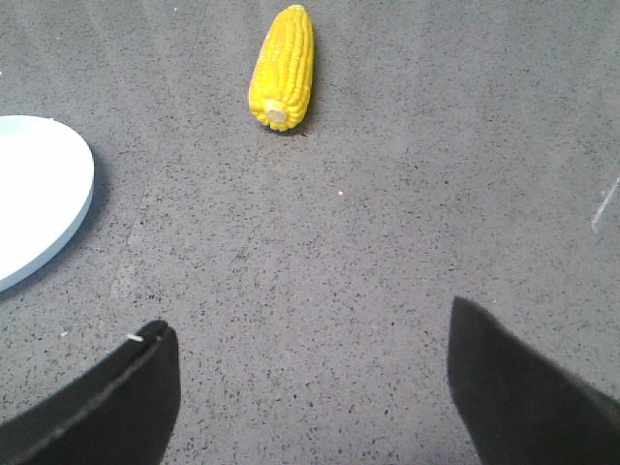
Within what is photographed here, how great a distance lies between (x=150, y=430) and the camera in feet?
0.32

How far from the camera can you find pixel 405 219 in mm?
354

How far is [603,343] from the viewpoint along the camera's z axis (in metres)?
0.29

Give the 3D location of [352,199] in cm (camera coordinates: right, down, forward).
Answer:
(3.5, -1.7, 36.9)

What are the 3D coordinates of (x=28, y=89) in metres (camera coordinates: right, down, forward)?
(-0.272, -0.129, 0.471)

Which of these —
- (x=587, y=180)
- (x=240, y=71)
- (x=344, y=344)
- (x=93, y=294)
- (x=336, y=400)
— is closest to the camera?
(x=336, y=400)

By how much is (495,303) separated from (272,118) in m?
0.22

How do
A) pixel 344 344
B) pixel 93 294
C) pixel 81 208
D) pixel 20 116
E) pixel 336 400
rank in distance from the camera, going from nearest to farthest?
pixel 336 400 → pixel 344 344 → pixel 93 294 → pixel 81 208 → pixel 20 116

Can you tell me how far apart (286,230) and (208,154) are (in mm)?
107

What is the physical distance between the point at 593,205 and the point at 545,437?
33.4cm

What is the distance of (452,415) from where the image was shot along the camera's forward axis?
0.874 ft

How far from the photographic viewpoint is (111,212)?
36.7 cm

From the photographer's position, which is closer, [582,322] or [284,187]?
[582,322]

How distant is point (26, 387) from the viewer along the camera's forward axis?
0.932 ft

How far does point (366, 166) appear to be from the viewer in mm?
390

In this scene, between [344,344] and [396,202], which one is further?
[396,202]

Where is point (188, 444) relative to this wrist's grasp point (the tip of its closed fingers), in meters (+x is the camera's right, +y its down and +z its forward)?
(-0.067, 0.089, 0.145)

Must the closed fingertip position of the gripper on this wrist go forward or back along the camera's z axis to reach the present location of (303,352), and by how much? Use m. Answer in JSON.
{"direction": "forward", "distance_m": 0.175}

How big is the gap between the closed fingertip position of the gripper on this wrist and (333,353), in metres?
0.18

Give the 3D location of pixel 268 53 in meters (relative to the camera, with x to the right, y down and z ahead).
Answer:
(-0.033, -0.147, 0.421)

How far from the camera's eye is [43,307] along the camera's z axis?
31.7 centimetres

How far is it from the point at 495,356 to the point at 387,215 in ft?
0.88

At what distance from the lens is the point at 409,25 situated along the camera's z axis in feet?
1.72

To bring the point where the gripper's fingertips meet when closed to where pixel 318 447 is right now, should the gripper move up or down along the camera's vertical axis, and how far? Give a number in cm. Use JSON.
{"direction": "down", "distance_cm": 9.0}

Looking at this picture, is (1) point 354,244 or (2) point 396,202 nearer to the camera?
(1) point 354,244

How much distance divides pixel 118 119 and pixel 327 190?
0.21 m

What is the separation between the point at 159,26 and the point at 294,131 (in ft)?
0.78
